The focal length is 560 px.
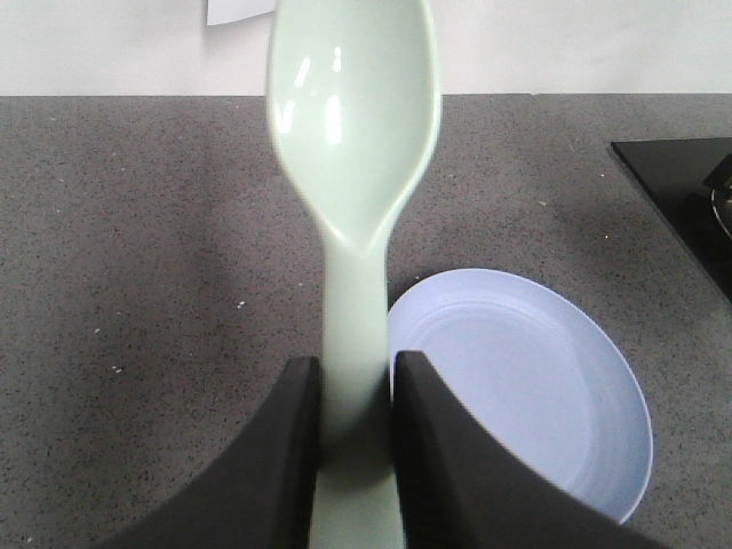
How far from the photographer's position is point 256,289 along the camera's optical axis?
47.5cm

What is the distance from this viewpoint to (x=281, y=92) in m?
0.134

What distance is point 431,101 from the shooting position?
134 mm

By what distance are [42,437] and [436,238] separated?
0.366m

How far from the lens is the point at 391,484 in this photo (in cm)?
7.7

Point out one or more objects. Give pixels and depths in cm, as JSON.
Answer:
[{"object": "spoon", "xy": [356, 103], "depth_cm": 13.4}]

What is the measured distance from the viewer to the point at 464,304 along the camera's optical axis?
49.6 cm

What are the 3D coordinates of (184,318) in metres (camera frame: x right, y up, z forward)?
(-0.132, -0.054, 0.445)

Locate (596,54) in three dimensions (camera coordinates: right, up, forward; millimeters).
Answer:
(317, 253, 731)

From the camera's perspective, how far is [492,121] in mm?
696

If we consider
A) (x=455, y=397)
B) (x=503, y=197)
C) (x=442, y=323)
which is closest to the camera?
(x=455, y=397)

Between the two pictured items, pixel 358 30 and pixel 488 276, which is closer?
pixel 358 30

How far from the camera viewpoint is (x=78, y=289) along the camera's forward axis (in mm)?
441

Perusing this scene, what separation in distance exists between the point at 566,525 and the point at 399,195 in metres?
0.079

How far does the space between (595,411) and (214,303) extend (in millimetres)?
322

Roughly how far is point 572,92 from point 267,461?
0.803 m

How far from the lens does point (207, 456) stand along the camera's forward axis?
384mm

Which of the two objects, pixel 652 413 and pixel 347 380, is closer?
pixel 347 380
